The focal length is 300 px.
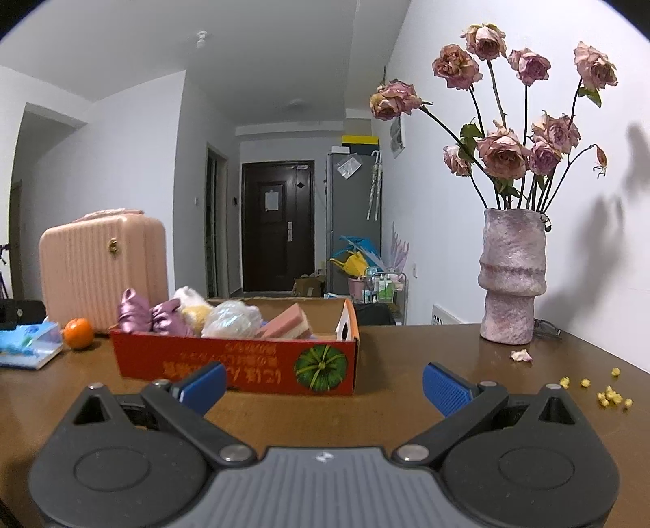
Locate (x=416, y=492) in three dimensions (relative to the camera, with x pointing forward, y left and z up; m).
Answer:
(0.044, -0.016, -0.036)

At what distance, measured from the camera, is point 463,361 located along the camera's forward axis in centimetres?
42.1

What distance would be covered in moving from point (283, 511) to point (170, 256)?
9.770 ft

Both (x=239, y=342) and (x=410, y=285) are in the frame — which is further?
(x=410, y=285)

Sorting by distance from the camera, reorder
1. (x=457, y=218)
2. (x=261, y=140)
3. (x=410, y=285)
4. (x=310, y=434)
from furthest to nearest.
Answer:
(x=261, y=140) → (x=410, y=285) → (x=457, y=218) → (x=310, y=434)

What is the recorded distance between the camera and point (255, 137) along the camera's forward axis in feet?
14.249

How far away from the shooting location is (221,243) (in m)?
3.922

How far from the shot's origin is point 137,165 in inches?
94.27

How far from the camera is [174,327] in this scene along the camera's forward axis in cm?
36.2

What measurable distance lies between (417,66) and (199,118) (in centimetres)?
250.0

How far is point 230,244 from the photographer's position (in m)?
4.260

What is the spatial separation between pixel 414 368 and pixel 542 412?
0.359 meters

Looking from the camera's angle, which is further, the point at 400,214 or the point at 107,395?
the point at 400,214

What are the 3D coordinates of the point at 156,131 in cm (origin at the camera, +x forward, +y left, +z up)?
(234.0, 168.6, 160.2)

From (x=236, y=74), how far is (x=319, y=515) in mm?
3591

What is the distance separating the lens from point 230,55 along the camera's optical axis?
212.4cm

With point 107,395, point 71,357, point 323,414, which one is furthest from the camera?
point 71,357

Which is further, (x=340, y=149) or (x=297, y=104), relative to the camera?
(x=297, y=104)

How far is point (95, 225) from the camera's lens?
1.446 ft

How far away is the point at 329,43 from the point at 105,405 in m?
2.999

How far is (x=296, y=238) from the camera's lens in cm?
478.6

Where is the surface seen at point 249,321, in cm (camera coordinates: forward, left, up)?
(35.4, 9.2, -3.4)

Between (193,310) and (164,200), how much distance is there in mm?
2599
